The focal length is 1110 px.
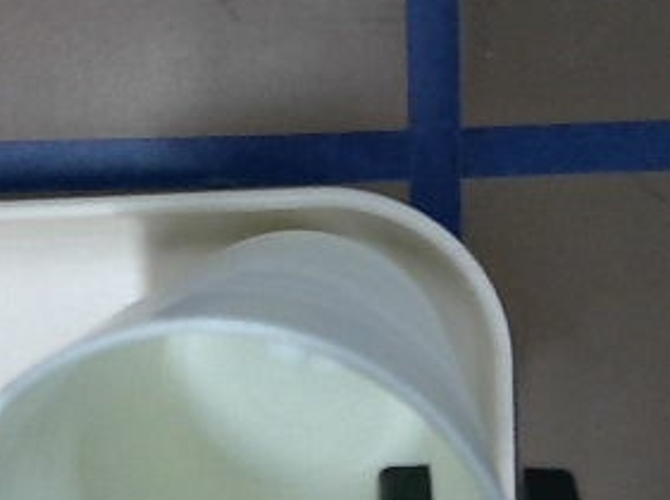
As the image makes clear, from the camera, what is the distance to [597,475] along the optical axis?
22.7 centimetres

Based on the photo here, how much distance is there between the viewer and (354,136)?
0.690ft

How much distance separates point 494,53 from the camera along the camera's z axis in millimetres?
204

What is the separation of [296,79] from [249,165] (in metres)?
0.019

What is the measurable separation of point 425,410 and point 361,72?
8.3 centimetres

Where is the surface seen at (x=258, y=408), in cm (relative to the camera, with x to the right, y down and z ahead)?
(-1.5, 3.1, 22.1)

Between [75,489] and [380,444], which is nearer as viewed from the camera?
[75,489]

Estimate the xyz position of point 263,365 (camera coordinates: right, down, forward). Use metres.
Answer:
(-0.014, 0.022, 0.219)

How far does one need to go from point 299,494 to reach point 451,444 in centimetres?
8.3

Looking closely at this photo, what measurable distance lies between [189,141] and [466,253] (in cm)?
5.7

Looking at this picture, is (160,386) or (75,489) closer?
(75,489)

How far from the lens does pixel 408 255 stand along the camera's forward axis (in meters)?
0.210

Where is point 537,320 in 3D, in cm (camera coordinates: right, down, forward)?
(4.0, 1.4, 21.9)

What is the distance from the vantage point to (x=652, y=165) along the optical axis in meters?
0.209

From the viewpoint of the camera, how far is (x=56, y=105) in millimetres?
211

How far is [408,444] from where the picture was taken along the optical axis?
0.219 m

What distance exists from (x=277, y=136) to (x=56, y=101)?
4.2 cm

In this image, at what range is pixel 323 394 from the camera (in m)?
0.219

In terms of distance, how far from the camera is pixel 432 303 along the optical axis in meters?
0.210
